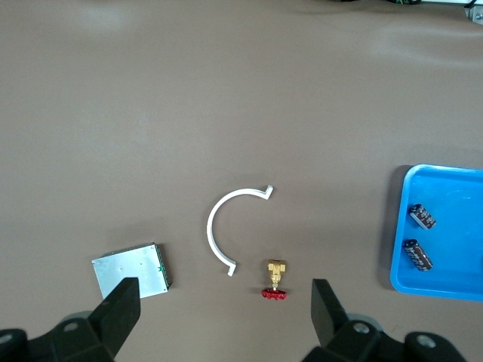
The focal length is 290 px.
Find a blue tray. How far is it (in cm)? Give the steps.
Location: (450, 191)
Opposite edges: (435, 295), (449, 167)
Size in pixels = sqrt((449 - 435)**2 + (295 - 167)**2) = 129 px
Actual size ~ 26.0 cm
Depth = focal length * actual size / size in pixels = 290 * 26.0 / 129 = 58.4 cm
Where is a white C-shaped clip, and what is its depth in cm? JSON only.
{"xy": [266, 194], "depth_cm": 57.9}
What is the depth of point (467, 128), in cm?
59.5
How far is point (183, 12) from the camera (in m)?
0.581
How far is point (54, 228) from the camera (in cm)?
60.7
